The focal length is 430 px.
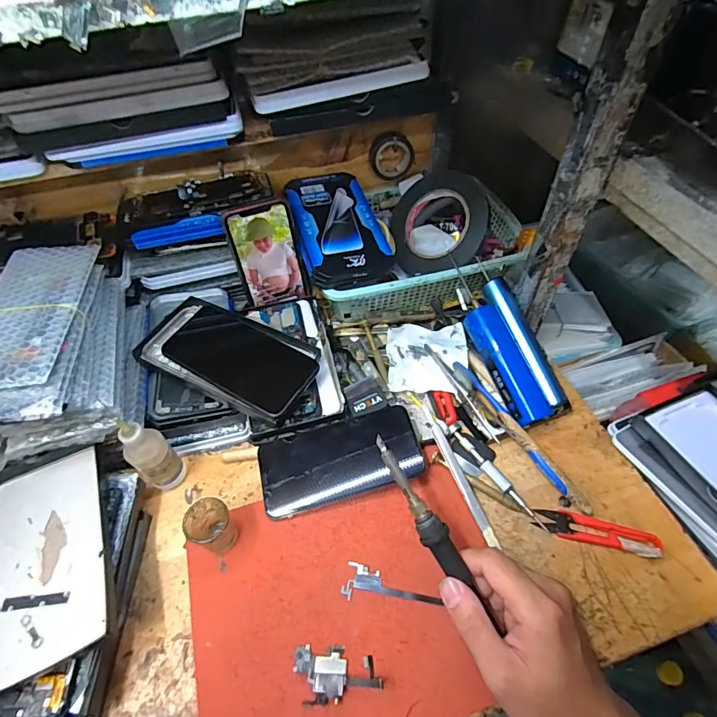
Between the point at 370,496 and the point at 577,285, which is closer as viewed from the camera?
the point at 370,496

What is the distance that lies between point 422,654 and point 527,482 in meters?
0.179

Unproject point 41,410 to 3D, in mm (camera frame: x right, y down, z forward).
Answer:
(-245, 40, 329)

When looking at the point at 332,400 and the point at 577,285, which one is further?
the point at 577,285

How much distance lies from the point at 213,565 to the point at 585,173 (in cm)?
45.4

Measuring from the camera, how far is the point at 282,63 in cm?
38.3

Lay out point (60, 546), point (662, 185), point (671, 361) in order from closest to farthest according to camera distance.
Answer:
1. point (662, 185)
2. point (60, 546)
3. point (671, 361)

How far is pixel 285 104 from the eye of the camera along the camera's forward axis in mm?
407

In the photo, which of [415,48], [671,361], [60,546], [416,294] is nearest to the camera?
[60,546]

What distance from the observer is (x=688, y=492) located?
15.00 inches

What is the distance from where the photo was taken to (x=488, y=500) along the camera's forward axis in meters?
0.404

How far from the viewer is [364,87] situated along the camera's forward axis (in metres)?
0.415

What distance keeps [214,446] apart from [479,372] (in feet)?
0.990

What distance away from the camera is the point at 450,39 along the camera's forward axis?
0.486 metres

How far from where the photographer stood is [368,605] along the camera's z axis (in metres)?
0.349

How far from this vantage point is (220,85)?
37.7 cm

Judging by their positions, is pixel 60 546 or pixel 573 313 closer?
pixel 60 546

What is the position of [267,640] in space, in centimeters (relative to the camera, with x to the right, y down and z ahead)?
(-7.2, 22.3, 33.7)

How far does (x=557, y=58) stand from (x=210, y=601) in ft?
1.966

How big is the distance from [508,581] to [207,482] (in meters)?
0.288

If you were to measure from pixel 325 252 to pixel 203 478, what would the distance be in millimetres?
274

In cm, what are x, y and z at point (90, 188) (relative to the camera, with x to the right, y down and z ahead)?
(-30.9, -19.6, 49.3)

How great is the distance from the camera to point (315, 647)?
331 millimetres
